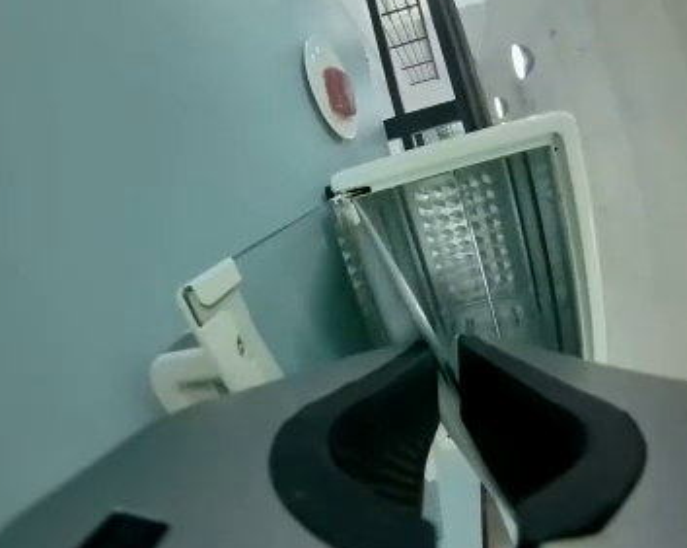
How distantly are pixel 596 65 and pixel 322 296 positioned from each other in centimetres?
430.3

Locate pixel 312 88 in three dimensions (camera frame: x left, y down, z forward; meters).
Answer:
(0.047, -0.206, 0.300)

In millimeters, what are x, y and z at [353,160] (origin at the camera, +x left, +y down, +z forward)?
(-9, -162, 408)

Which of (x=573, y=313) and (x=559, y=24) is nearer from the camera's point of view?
(x=573, y=313)

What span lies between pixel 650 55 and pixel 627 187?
1778 millimetres

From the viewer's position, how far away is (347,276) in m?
0.333

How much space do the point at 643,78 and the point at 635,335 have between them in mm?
3175

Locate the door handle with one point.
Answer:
[211, 341]

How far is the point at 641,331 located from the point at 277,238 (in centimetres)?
434.5

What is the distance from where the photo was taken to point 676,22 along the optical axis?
2.705ft

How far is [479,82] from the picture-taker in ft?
1.918

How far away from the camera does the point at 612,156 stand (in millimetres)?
2545

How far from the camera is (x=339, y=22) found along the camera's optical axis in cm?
42.6

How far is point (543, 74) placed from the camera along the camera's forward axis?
3.091m

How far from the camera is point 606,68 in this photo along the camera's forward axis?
195.4 centimetres

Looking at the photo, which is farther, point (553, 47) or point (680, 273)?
point (553, 47)

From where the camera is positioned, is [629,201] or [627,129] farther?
[629,201]

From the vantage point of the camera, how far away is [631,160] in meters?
2.252
